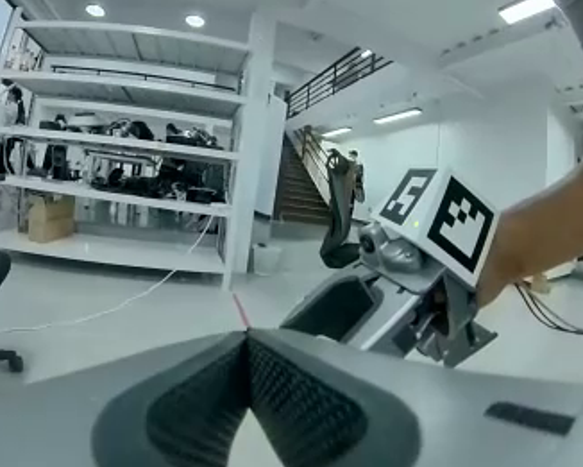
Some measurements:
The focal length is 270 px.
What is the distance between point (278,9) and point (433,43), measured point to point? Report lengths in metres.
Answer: 2.17
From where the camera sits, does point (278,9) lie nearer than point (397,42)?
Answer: yes
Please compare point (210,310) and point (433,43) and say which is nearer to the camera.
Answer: point (210,310)
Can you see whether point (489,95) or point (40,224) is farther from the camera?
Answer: point (489,95)
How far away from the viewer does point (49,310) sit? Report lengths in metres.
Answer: 1.12
